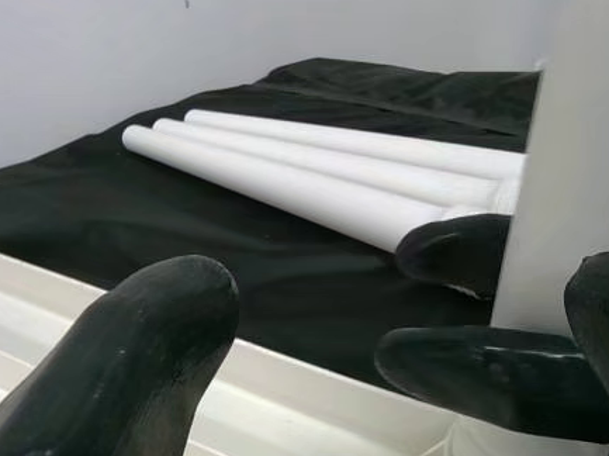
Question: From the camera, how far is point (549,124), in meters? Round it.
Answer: 0.12

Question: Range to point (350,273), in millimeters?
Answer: 319

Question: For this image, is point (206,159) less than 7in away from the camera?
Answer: no

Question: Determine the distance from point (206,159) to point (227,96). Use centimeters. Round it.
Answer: 17

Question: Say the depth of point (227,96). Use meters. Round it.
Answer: 0.57

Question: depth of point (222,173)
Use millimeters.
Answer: 405

